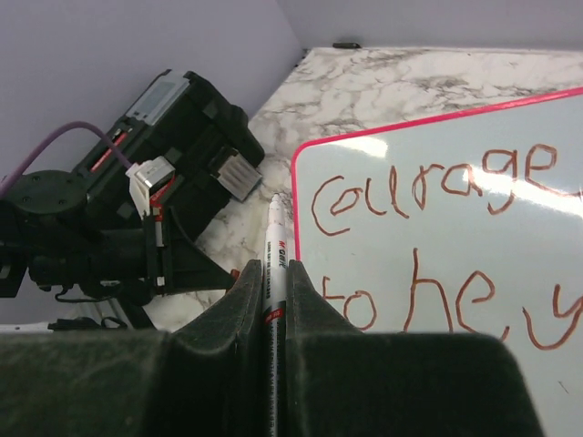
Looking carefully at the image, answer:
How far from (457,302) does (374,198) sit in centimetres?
12.1

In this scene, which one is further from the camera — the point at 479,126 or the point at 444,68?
the point at 444,68

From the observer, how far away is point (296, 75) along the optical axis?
0.86m

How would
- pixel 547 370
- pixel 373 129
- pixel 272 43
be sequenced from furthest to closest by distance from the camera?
pixel 272 43, pixel 373 129, pixel 547 370

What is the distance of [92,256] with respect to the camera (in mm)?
365

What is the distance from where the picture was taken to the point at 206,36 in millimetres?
773

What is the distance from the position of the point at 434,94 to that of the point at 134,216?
0.54m

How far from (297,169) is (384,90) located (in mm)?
367

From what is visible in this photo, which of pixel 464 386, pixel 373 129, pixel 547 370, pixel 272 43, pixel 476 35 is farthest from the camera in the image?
pixel 272 43

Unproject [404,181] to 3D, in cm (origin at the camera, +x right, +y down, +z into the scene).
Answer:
(10.5, -3.7, 33.9)

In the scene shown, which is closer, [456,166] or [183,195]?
[456,166]

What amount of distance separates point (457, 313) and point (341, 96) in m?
0.53

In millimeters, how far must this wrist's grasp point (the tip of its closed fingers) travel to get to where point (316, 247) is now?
241

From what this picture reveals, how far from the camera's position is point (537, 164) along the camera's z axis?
28.3cm

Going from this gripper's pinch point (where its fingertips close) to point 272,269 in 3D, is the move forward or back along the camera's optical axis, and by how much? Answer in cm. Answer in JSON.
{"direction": "back", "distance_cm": 2.4}

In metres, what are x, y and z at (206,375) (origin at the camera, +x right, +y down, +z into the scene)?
(-0.008, 0.014, 0.032)

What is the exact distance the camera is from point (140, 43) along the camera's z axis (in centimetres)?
69.7

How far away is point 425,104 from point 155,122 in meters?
0.45

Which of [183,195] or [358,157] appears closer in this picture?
[358,157]

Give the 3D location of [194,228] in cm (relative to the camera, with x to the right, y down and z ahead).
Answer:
(-19.2, 1.6, 68.9)

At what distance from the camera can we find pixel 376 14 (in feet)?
2.29

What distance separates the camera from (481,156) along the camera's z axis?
305 mm

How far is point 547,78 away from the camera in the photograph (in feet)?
1.66

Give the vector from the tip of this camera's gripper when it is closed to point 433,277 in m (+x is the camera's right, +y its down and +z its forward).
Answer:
(0.133, 0.032, 0.176)

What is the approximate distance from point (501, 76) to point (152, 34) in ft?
2.10

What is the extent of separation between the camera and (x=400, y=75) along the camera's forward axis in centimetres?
67.0

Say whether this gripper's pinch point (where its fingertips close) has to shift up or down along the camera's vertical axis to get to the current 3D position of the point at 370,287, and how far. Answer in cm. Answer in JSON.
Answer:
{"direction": "down", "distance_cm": 4.7}
